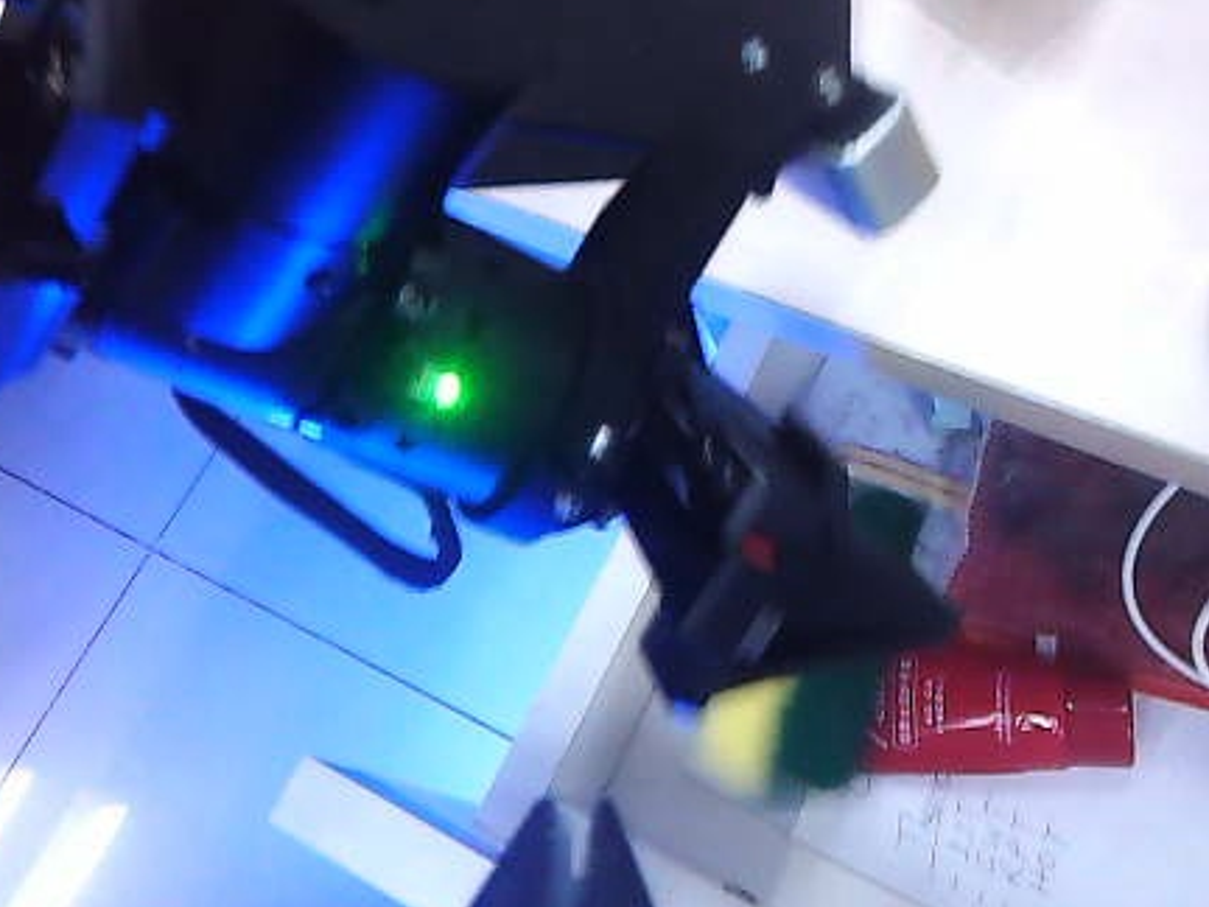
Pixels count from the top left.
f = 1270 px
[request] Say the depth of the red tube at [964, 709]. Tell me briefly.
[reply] From where the picture was taken, the red tube at [964, 709] is about 45 centimeters away.
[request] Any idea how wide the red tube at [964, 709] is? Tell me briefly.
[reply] The span of the red tube at [964, 709] from edge to edge is 4 centimeters.
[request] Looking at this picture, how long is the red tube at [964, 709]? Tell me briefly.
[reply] In real life, the red tube at [964, 709] is about 8 centimeters long.
